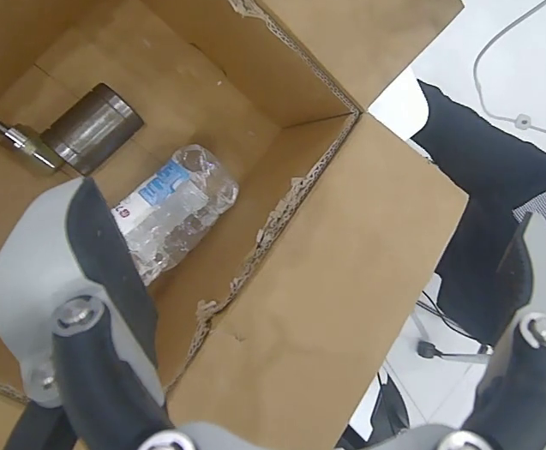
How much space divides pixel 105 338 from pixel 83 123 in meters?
0.320

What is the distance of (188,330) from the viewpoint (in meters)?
0.320

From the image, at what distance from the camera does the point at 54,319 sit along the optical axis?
0.086 meters

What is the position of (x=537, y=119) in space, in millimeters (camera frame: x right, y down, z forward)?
(1156, -458, 1627)

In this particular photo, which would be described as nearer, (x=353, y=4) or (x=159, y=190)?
(x=353, y=4)

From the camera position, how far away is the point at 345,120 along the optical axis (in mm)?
339

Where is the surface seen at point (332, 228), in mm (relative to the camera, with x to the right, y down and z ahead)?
(46, 2, 316)

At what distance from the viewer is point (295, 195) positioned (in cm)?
32.6

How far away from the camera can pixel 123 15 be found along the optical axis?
40.3cm

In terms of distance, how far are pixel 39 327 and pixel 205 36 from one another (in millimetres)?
362

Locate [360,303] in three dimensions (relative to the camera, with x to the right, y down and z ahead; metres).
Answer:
(0.067, 0.060, 0.314)

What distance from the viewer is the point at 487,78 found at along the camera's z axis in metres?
1.495

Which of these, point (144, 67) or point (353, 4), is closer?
point (353, 4)

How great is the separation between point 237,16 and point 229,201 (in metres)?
0.176

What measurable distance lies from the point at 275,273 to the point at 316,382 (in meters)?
0.085

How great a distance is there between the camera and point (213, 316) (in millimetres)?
308

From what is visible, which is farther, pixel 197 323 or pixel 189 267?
pixel 189 267

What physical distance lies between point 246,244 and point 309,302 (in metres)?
0.069

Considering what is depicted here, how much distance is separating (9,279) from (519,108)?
191.7 centimetres

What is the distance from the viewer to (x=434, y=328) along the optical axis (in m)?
1.481

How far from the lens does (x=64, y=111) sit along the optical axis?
1.299 ft
